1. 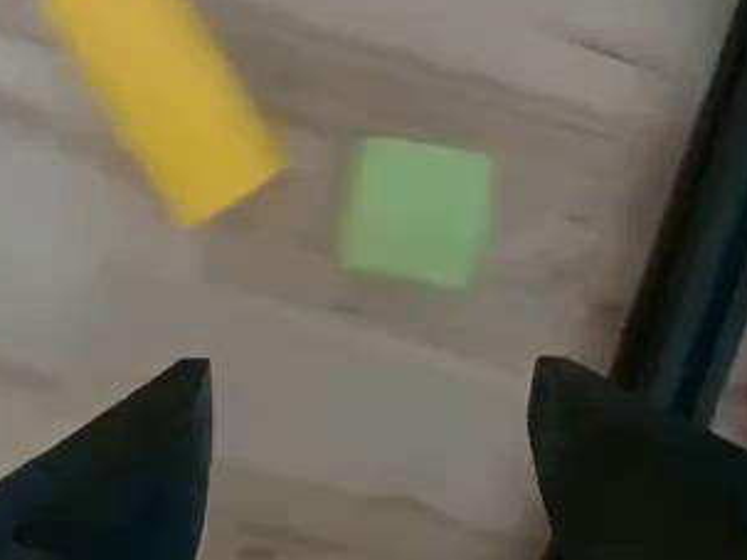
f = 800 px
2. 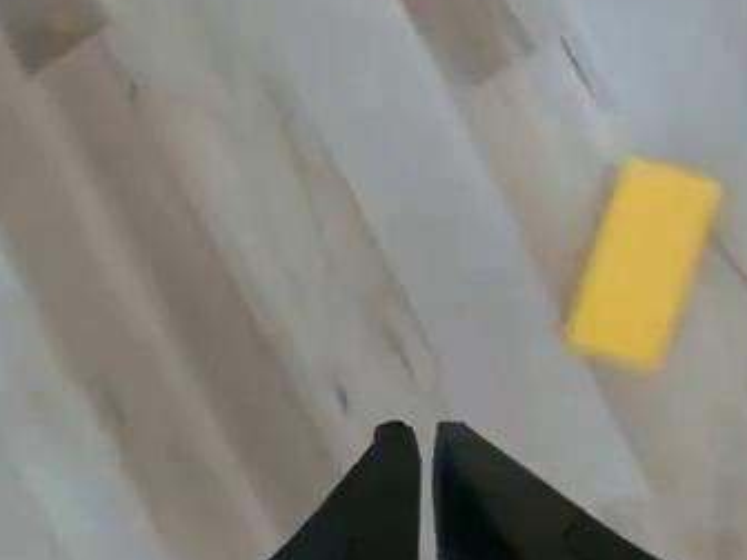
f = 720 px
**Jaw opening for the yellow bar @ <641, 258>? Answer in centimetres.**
Approx. 3.1 cm.

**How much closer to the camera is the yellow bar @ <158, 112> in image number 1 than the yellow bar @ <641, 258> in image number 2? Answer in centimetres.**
4.7 cm.

